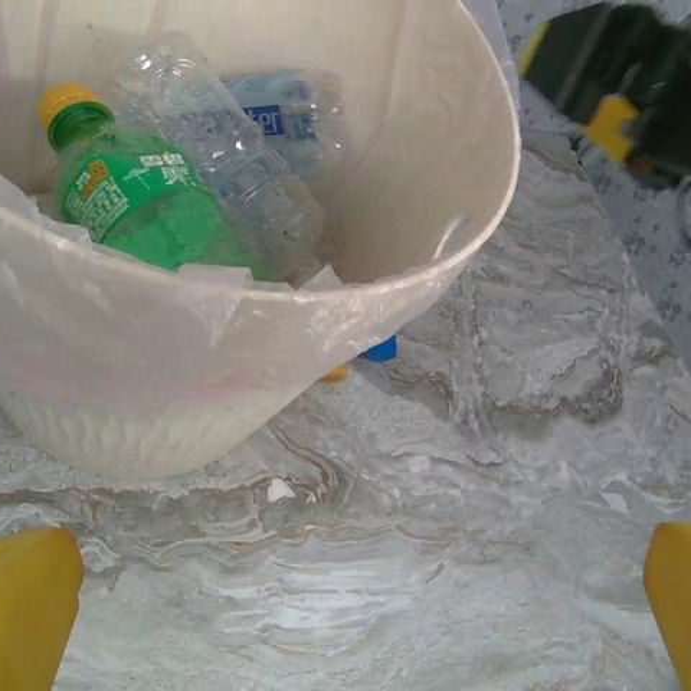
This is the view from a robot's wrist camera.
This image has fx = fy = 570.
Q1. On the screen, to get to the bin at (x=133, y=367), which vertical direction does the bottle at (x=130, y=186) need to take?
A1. down

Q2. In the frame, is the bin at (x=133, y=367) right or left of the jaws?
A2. left

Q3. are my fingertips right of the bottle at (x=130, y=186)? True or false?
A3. true

